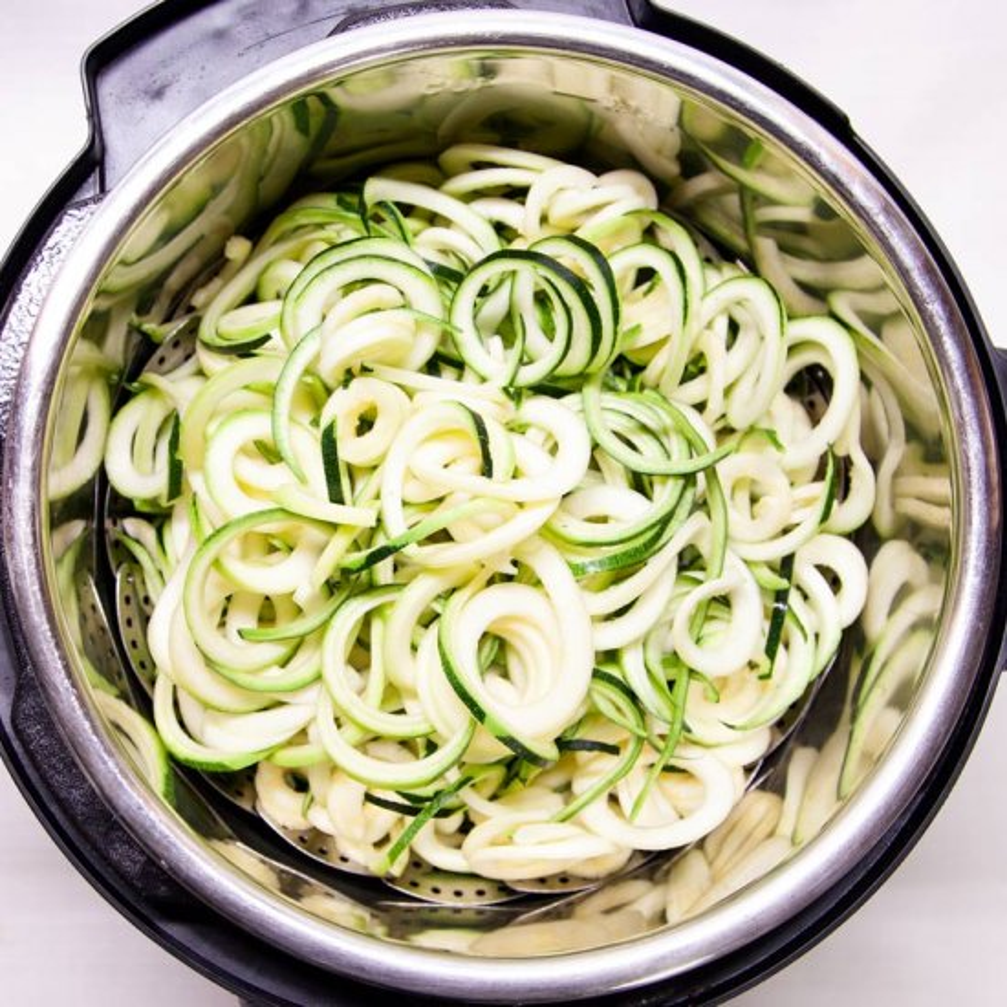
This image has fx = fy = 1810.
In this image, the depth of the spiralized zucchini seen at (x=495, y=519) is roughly 44.2 centimetres.
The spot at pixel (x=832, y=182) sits 42.8 centimetres from the camera.
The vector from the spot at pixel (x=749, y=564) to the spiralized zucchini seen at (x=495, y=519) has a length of 7.0 centimetres.
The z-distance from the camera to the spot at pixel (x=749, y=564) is 46.4 centimetres.
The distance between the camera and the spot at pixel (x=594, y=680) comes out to 44.8 centimetres.
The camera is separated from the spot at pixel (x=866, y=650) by 46.2 centimetres.
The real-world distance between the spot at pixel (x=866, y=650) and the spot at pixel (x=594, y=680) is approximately 7.2 centimetres.
